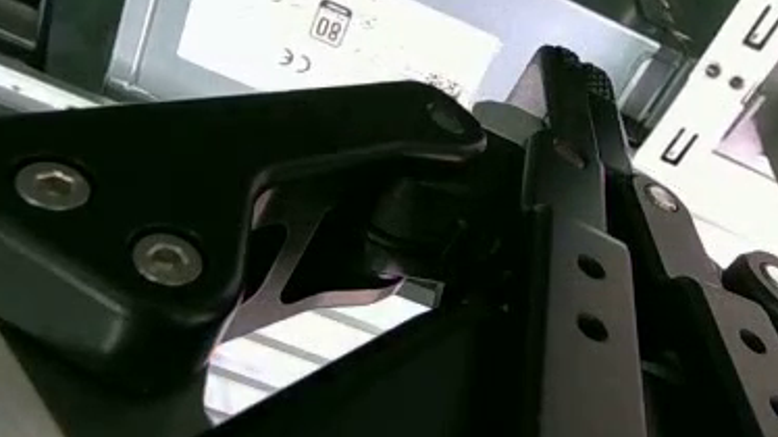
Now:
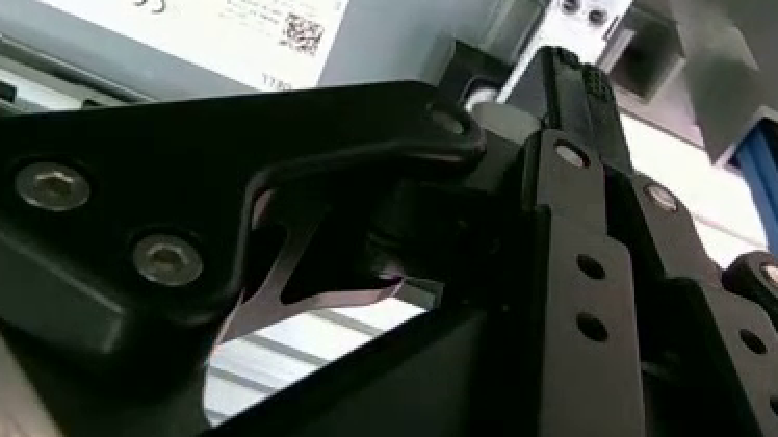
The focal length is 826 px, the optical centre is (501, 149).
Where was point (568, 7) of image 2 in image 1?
[710, 73]
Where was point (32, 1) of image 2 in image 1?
[180, 59]
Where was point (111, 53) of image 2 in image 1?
hidden
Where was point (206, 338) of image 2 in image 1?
on the gripper
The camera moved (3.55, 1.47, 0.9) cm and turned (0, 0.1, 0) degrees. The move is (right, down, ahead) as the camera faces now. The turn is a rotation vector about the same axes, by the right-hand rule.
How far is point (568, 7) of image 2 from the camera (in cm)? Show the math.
Same point in image 1: (710, 73)
Lens distortion: small
Without the rotation = (710, 73) rotated by (0, -0.1, 0) degrees = (708, 73)
Parallax in x = 708 - 568 = 140 px
Pixels from centre = 708 - 501 = 207 px
Depth = (focal length · move right - pixels from centre · move ahead) / parallax = (826 · 3.55 - 207 · 0.9) / 140 = (2932.3 - 186.3) / 140 = 2746 / 140 = 19.6 cm
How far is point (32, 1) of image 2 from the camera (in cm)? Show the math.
Same point in image 1: (180, 59)
Lens distortion: small
Without the rotation = (180, 59) rotated by (0, -0.1, 0) degrees = (178, 59)
Parallax in x = 178 - 32 = 146 px
Pixels from centre = 178 - 501 = -323 px
Depth = (focal length · move right - pixels from centre · move ahead) / parallax = (826 · 3.55 - (-323) · 0.9) / 146 = (2932.3 - (-290.7)) / 146 = 3223 / 146 = 22.1 cm
